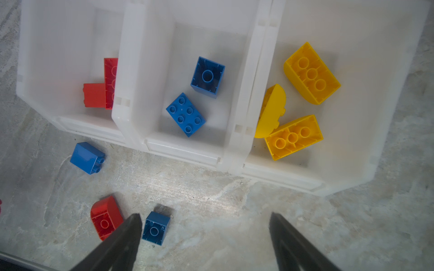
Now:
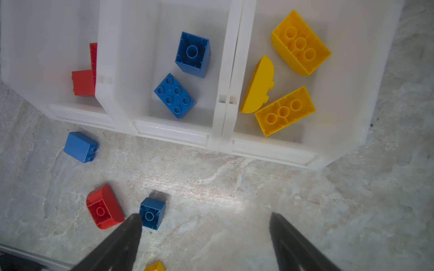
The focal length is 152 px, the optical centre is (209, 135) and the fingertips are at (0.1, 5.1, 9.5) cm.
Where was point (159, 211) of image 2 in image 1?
[164, 227]
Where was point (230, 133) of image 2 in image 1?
[242, 158]
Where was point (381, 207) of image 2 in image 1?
[380, 232]
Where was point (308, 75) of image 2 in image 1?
[318, 104]
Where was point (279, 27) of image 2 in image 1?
[292, 57]
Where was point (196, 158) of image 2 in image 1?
[204, 175]
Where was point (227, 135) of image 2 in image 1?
[238, 160]
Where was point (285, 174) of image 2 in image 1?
[290, 196]
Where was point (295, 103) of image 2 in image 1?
[304, 130]
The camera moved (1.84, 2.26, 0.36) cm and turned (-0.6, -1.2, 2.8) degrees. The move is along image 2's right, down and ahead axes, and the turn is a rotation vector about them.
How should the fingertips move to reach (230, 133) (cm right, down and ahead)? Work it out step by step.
In image 1: (242, 158)
Lens distortion: small
With the camera's turn undone = (242, 158) rotated by (0.6, 1.2, -2.8) degrees = (246, 155)
Disparity in y = 155 - 133 = 22 px
Pixels from centre = 155 - 135 = 20 px
Depth = (focal length · move down - pixels from centre · move ahead) / disparity = (152 · 2.26 - 20 · 0.36) / 22 = (343.52 - 7.2) / 22 = 336.32 / 22 = 15.3 cm
Right of the camera = (x - centre x) · depth / focal length = (230 - 209) · 15.3 / 152 = 2.1 cm
Down from the camera = (y - centre y) · depth / focal length = (133 - 135) · 15.3 / 152 = -0.2 cm
Offset = (right, down, depth) - fingertips = (2.1, -0.2, 15.3) - (0.1, 5.1, 9.5) = (2.0, -5.3, 5.8) cm
Between the fingers? no
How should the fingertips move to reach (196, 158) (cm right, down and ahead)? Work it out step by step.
In image 1: (204, 175)
Lens distortion: small
With the camera's turn undone = (204, 175) rotated by (0.6, 1.2, -2.8) degrees = (209, 173)
Disparity in y = 173 - 158 = 15 px
Pixels from centre = 173 - 135 = 38 px
Depth = (focal length · move down - pixels from centre · move ahead) / disparity = (152 · 2.26 - 38 · 0.36) / 15 = (343.52 - 13.68) / 15 = 329.84 / 15 = 22.0 cm
Right of the camera ≈ -1.8 cm
Down from the camera ≈ 3.1 cm
Offset = (right, down, depth) - fingertips = (-1.8, 3.1, 22.0) - (0.1, 5.1, 9.5) = (-1.9, -2.0, 12.5) cm
Between the fingers? no
